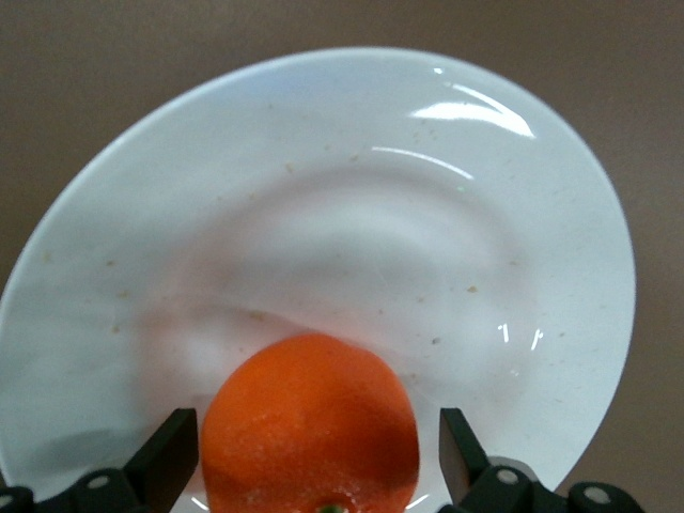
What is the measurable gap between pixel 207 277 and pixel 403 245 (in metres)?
0.074

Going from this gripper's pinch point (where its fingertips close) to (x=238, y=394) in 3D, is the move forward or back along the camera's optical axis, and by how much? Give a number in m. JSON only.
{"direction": "back", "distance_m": 0.027}

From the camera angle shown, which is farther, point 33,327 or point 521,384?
point 521,384

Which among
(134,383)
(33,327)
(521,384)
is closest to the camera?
(33,327)

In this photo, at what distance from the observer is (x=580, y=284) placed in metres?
0.167

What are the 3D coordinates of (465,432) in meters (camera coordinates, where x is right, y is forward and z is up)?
(0.038, 0.129, -0.054)

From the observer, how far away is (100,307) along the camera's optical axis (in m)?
0.133

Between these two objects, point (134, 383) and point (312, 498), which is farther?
point (134, 383)

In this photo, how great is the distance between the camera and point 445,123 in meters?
0.134

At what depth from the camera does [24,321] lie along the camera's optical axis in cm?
12.0

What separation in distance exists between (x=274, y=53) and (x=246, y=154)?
1.39 inches

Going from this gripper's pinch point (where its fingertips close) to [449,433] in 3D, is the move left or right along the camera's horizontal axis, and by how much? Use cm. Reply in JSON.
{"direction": "right", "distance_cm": 4.4}

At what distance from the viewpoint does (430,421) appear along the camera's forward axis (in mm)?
190

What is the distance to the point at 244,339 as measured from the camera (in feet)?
0.523

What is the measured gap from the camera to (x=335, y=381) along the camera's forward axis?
13.6cm

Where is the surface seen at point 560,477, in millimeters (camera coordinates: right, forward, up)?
(101, 192, -101)

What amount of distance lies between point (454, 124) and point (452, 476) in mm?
113

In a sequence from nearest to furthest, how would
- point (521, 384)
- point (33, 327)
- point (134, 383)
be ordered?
point (33, 327), point (134, 383), point (521, 384)

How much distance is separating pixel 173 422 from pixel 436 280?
4.34 inches

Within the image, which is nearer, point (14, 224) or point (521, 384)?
point (14, 224)

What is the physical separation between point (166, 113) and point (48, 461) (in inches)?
4.74

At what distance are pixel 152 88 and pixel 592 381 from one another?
0.206m

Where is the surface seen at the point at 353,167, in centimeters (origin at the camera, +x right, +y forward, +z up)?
(0.3, 14.2, 3.2)

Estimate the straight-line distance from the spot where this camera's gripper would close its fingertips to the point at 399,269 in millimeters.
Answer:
67

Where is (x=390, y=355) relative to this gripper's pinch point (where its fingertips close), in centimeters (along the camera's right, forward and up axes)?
(3.0, 1.3, 2.2)

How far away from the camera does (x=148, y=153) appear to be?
0.114 meters

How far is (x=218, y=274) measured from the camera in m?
0.149
